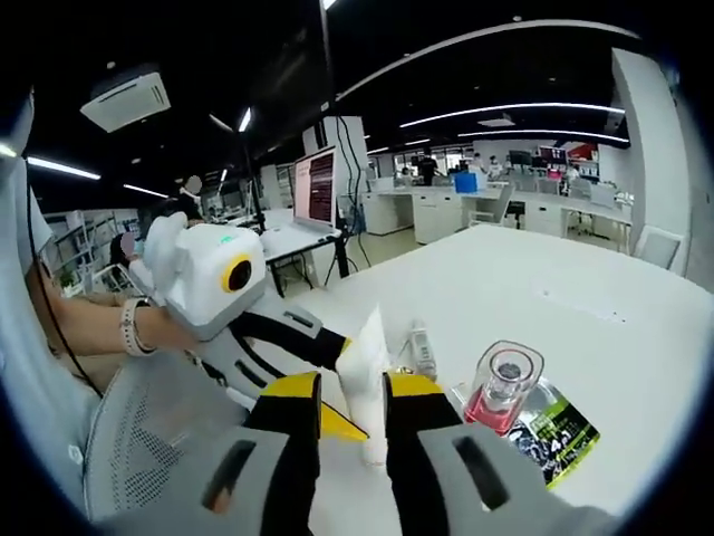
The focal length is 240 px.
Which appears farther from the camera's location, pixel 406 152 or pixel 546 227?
pixel 406 152

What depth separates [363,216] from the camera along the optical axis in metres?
4.052

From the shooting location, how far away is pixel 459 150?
4807mm

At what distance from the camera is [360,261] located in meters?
2.855

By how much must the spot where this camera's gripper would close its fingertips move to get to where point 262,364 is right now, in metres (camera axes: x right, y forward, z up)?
(-0.076, 0.019, -0.012)

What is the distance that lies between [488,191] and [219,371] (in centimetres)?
308.7

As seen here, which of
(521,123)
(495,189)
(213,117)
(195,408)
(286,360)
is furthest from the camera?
(521,123)

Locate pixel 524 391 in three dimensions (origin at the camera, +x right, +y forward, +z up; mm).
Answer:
(96, 93, -70)

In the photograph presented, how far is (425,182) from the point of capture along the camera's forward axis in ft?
13.644

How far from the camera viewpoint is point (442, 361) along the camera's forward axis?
0.319 m

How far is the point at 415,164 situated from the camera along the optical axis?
441.6cm

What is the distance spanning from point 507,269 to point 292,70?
78.9 centimetres

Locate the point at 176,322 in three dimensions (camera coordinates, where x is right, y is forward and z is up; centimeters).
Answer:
(-13.2, 13.4, -4.0)

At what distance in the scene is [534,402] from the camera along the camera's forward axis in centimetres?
19.3

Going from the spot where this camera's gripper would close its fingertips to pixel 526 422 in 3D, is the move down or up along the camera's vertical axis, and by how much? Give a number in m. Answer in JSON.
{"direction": "down", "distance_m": 0.125}

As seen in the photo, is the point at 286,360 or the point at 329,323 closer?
the point at 286,360

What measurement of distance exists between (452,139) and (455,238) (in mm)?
5293

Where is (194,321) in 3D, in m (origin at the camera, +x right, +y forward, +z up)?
(-0.100, 0.120, -0.033)

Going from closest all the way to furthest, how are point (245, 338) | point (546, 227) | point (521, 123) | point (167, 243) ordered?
1. point (167, 243)
2. point (245, 338)
3. point (546, 227)
4. point (521, 123)

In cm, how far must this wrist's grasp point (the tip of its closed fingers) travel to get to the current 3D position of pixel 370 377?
1.1

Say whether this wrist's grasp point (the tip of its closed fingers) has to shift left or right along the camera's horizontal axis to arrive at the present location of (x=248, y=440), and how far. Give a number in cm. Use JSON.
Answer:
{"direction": "left", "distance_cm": 4.3}

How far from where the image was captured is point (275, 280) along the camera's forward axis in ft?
5.832

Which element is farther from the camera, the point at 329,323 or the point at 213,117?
the point at 213,117

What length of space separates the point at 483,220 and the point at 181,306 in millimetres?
2643

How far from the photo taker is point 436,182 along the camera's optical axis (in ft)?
13.080

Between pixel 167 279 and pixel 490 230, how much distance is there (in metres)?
1.098

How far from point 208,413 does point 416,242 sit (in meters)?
3.218
